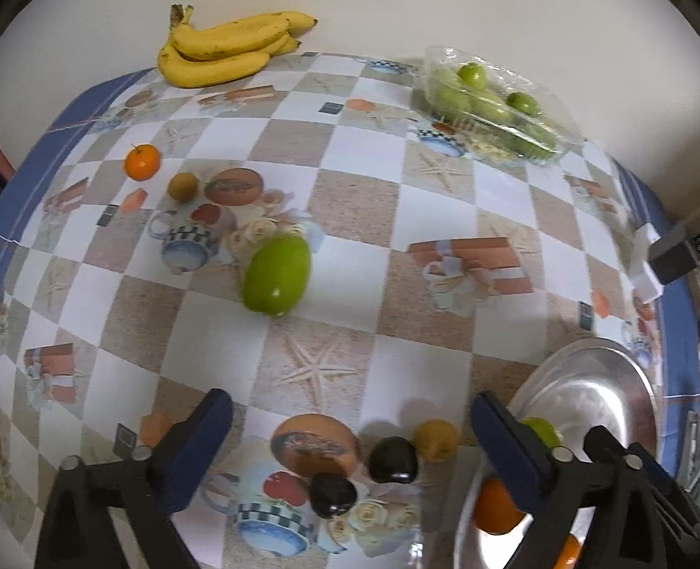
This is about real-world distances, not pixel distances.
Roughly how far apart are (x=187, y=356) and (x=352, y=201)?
0.527 feet

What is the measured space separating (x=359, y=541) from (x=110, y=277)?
26.5cm

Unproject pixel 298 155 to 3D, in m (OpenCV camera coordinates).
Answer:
(-0.044, -0.111, 0.233)

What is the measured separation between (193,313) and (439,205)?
200 millimetres

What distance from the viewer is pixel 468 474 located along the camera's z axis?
148 mm

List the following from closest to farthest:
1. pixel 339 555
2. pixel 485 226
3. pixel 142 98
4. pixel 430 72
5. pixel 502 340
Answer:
1. pixel 339 555
2. pixel 502 340
3. pixel 485 226
4. pixel 430 72
5. pixel 142 98

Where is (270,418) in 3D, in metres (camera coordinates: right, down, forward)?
(-0.047, 0.078, 0.156)

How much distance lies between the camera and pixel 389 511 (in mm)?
137

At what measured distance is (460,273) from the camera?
200 millimetres

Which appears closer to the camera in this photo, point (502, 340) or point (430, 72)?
point (502, 340)

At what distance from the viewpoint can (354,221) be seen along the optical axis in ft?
0.692

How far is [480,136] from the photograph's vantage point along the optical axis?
270 mm

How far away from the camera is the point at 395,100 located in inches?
11.12

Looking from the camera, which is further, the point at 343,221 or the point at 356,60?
the point at 356,60

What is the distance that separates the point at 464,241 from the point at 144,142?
339mm

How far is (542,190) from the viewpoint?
0.817 ft

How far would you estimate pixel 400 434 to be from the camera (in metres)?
0.158

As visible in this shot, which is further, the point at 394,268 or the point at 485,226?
the point at 485,226

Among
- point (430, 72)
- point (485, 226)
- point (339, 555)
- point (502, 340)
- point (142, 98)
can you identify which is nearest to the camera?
point (339, 555)

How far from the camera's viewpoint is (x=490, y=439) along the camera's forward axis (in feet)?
0.284

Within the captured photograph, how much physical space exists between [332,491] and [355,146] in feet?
0.845

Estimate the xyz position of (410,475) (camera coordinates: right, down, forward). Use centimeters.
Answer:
(3.3, 10.3, 13.2)

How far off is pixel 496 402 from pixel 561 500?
0.165ft
